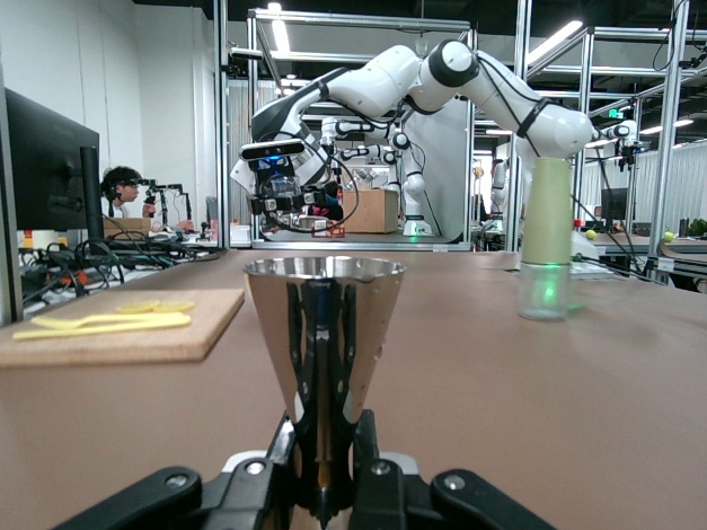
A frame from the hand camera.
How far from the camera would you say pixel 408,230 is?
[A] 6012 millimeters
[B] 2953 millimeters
[B] 2953 millimeters
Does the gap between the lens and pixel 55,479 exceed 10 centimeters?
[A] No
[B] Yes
[B] Yes
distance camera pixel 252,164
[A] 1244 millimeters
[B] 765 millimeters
[B] 765 millimeters
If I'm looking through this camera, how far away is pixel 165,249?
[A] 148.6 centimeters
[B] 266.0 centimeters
[A] 148.6 centimeters
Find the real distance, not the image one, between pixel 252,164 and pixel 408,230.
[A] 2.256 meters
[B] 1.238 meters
[A] 2.256 meters
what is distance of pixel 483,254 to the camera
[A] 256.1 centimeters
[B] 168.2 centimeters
[B] 168.2 centimeters
